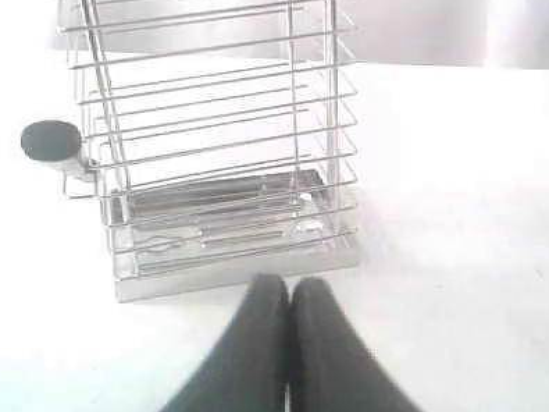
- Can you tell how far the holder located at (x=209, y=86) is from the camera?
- 65.2 cm
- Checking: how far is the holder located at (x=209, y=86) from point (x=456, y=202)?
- 28.0 cm
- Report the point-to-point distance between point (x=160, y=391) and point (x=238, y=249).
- 10.7 cm
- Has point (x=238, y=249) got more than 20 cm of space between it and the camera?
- yes
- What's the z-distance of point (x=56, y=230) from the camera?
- 46.5 cm
